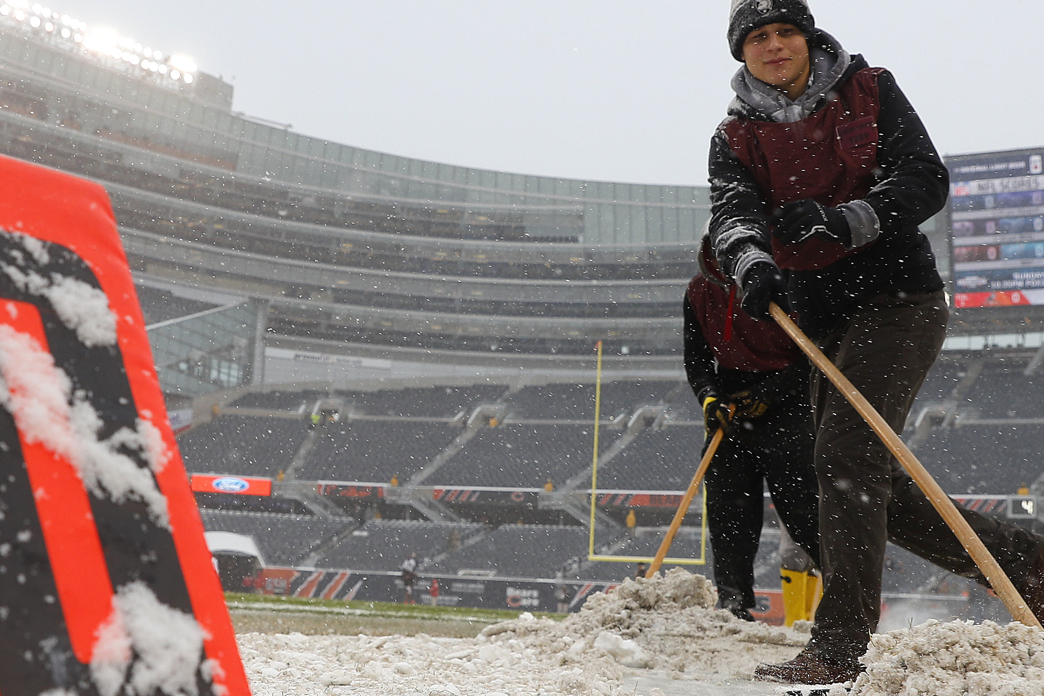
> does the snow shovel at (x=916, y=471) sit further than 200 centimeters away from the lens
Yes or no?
Yes.
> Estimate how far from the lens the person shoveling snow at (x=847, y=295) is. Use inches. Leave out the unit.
132.7
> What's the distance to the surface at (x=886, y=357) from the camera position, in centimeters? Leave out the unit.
323.8
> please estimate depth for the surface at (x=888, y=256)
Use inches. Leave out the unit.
129.0
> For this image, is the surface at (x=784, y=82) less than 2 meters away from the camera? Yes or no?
No.
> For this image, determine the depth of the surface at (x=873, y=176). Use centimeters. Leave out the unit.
330.5
